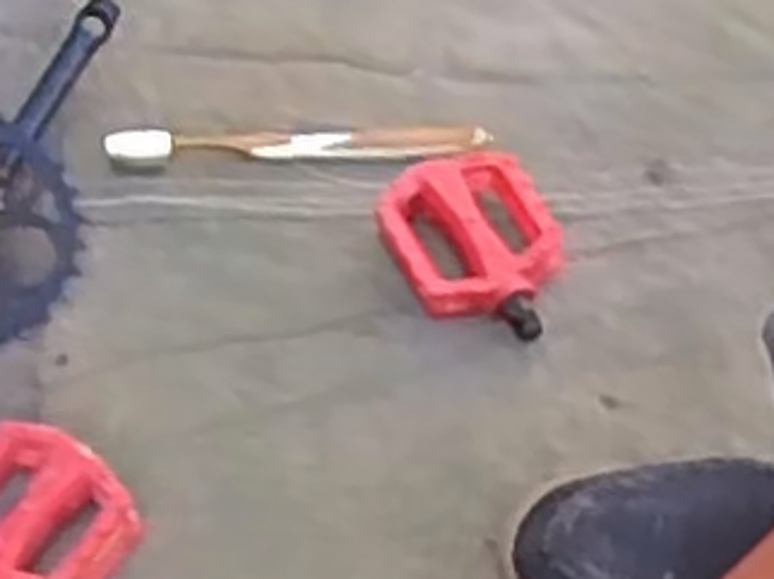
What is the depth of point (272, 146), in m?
0.782
